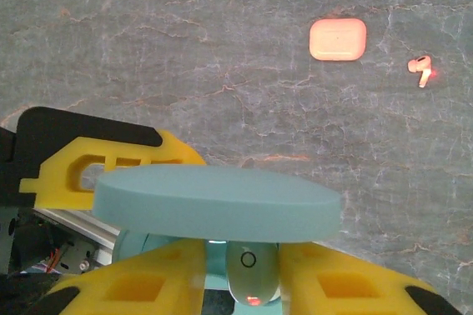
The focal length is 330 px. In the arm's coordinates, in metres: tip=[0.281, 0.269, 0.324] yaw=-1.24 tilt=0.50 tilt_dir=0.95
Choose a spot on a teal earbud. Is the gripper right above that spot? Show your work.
Teal earbud: at (252, 271)
Where the gripper would land: (239, 250)
Error right in the image: about 0.004 m
Error up in the image: about -0.004 m
Image right, in the arm's axes = (cos(yaw), sin(yaw)) = (cos(-1.24), sin(-1.24)) = (0.325, -0.946)
Image up, in the arm's axes = (-sin(yaw), cos(yaw)) = (0.946, 0.325)
Move = error right * image right + error up * image up = 0.004 * (0.325, -0.946) + (-0.004) * (0.946, 0.325) = (-0.002, -0.005) m
Target = tip + move = (0.281, 0.269) + (-0.002, -0.005) = (0.279, 0.264) m
Length of the move = sqrt((-0.002)^2 + (-0.005)^2) = 0.005 m
Lined up (within 0.02 m)? 0.005 < 0.02, so yes
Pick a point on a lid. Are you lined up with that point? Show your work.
Lid: at (217, 203)
Where the gripper would land: (239, 250)
Error right in the image: about 0.004 m
Error up in the image: about 0.022 m
Image right, in the arm's axes = (cos(yaw), sin(yaw)) = (cos(-1.24), sin(-1.24)) = (0.325, -0.946)
Image up, in the arm's axes = (-sin(yaw), cos(yaw)) = (0.946, 0.325)
Move = error right * image right + error up * image up = 0.004 * (0.325, -0.946) + 0.022 * (0.946, 0.325) = (0.022, 0.003) m
Target = tip + move = (0.281, 0.269) + (0.022, 0.003) = (0.303, 0.272) m
Length of the move = sqrt(0.022^2 + 0.003^2) = 0.022 m
Lined up (within 0.02 m)? 0.022 >= 0.02, so no
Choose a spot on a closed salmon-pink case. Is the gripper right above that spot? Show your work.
Closed salmon-pink case: at (338, 40)
Where the gripper would land: (239, 250)
Error right in the image: about 0.023 m
Error up in the image: about 0.117 m
Image right, in the arm's axes = (cos(yaw), sin(yaw)) = (cos(-1.24), sin(-1.24)) = (0.325, -0.946)
Image up, in the arm's axes = (-sin(yaw), cos(yaw)) = (0.946, 0.325)
Move = error right * image right + error up * image up = 0.023 * (0.325, -0.946) + 0.117 * (0.946, 0.325) = (0.118, 0.016) m
Target = tip + move = (0.281, 0.269) + (0.118, 0.016) = (0.399, 0.285) m
Length of the move = sqrt(0.118^2 + 0.016^2) = 0.119 m
Lined up (within 0.02 m)? 0.119 >= 0.02, so no
